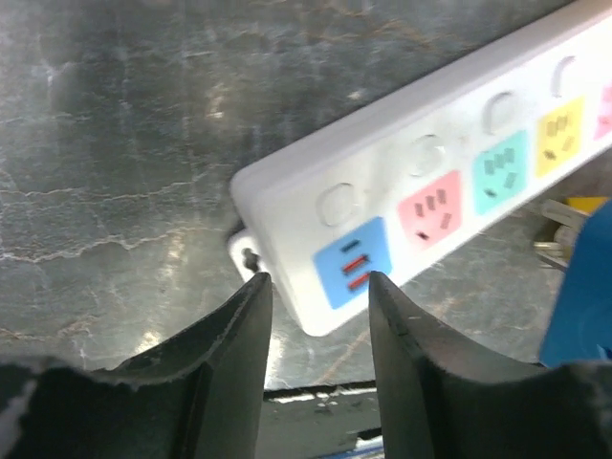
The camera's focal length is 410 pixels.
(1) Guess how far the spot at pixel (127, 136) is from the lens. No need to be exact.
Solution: Around 14 cm.
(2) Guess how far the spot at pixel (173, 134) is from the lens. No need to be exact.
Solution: Around 15 cm.
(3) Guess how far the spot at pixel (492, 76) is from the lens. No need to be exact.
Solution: Around 16 cm.
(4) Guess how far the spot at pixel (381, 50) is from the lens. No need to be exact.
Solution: Around 17 cm.
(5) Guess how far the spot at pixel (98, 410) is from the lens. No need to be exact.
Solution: Around 4 cm.
